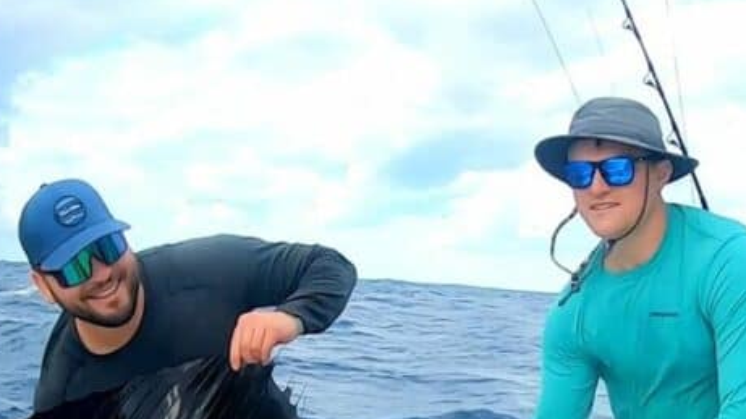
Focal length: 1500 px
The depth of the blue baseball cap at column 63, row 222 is 2.70 metres.
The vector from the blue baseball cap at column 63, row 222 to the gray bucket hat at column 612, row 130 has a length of 1.05 metres.
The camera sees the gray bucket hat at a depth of 2.81 metres.
